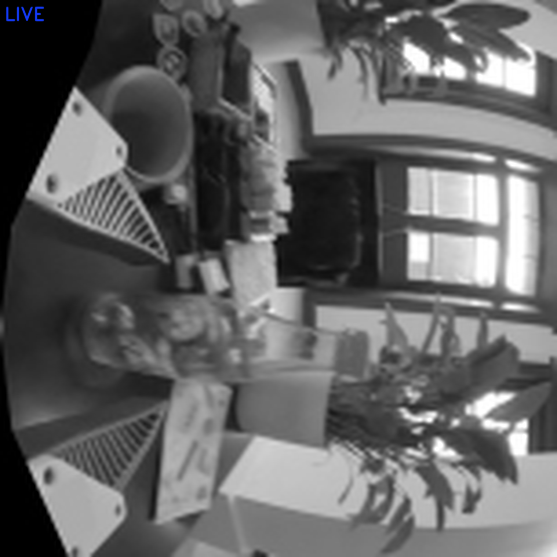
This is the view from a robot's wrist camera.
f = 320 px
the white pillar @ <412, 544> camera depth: 78.5cm
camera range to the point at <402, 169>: 331.9cm
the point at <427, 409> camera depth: 45.8cm
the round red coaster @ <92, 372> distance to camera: 24.1cm
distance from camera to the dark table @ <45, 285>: 20.3cm
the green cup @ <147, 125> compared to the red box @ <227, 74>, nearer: The green cup
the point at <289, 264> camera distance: 90.8cm
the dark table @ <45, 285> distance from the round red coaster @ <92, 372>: 9.1cm
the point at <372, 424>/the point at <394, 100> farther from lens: The point at <394, 100>
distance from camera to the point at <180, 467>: 34.8cm
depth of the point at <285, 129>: 282.5cm
